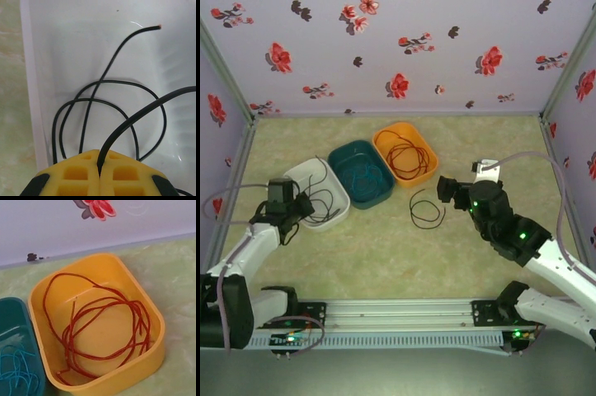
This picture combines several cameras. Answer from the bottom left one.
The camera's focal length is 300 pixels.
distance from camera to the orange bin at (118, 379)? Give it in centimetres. Roughly 36.1 centimetres.
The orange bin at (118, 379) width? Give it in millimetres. Roughly 164 millimetres.
